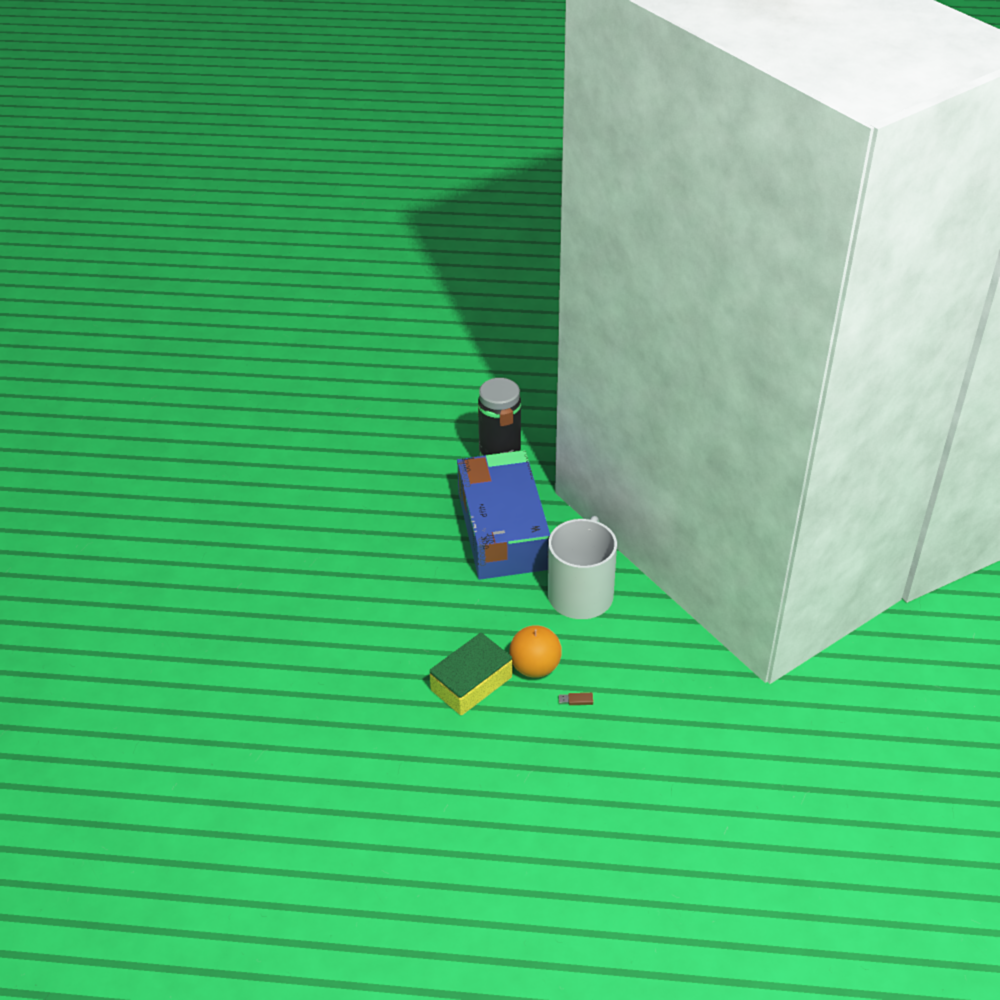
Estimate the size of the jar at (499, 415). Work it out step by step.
Actual size ≈ 10.6 cm
Opposite edges: (499, 378), (499, 453)
Size in the image = 453 - 378 = 75 px
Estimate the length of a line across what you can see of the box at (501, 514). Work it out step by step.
Actual size ≈ 10.5 cm
Opposite edges: (466, 522), (541, 505)
Size in the image = sqrt((541 - 466)^2 + (522 - 505)^2) = 77 px
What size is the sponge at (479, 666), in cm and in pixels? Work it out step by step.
Actual size ≈ 9.6 cm
Opposite edges: (440, 696), (502, 649)
Size in the image = sqrt((502 - 440)^2 + (696 - 649)^2) = 78 px
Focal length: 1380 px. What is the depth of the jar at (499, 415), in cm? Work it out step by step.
Distance from the camera = focal length * actual size / size in the image = 1380 * 10.6 / 75 = 195.0 cm
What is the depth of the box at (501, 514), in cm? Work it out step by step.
Distance from the camera = focal length * actual size / size in the image = 1380 * 10.5 / 77 = 188.2 cm
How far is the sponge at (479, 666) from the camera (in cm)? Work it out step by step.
Distance from the camera = focal length * actual size / size in the image = 1380 * 9.6 / 78 = 169.8 cm
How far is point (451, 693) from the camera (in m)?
1.675
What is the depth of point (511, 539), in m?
1.814
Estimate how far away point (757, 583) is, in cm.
164.1
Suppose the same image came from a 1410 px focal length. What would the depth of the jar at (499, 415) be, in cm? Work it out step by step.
Distance from the camera = focal length * actual size / size in the image = 1410 * 10.6 / 75 = 199.3 cm
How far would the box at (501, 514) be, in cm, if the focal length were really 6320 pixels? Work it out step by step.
Distance from the camera = focal length * actual size / size in the image = 6320 * 10.5 / 77 = 861.8 cm
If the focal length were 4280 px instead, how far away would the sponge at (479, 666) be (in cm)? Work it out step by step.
Distance from the camera = focal length * actual size / size in the image = 4280 * 9.6 / 78 = 526.8 cm
